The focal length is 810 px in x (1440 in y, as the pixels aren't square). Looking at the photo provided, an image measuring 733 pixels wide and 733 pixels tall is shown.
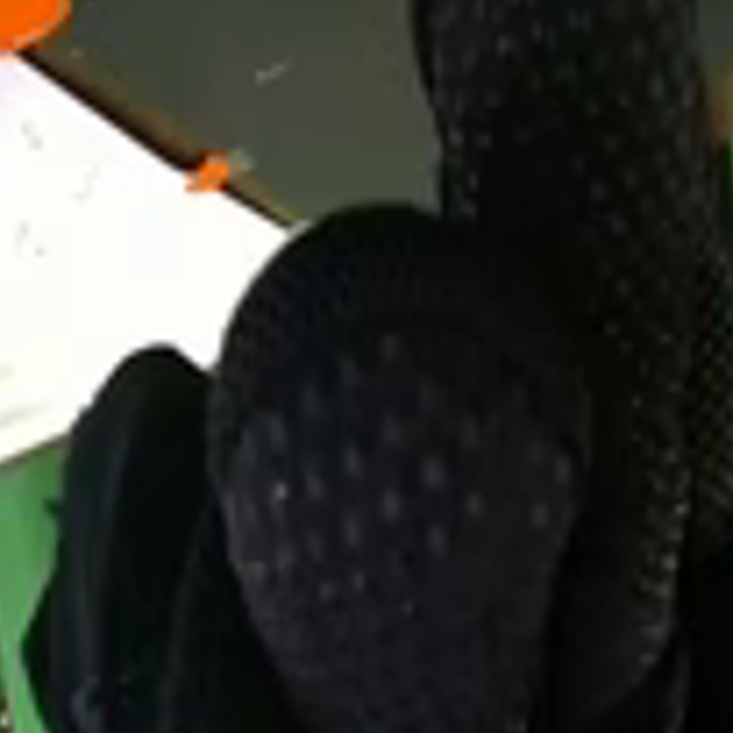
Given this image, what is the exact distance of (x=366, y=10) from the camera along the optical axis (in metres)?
0.173

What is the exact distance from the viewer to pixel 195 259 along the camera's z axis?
0.289 metres

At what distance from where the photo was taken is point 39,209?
20.7cm

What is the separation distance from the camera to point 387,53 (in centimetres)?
19.4

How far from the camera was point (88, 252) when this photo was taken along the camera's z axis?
24.4cm

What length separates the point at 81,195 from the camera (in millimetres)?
208

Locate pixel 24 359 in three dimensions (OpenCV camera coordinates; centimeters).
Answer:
(-12.3, -0.1, 31.3)

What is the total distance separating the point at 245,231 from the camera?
28.0 centimetres

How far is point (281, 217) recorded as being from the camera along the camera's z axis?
0.276m

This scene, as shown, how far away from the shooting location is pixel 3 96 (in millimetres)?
158
